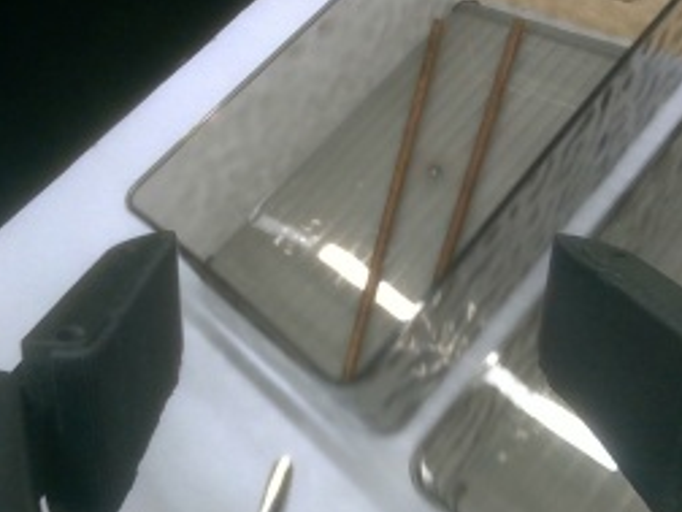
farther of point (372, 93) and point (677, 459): point (372, 93)
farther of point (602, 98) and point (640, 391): point (602, 98)
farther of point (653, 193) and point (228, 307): point (228, 307)
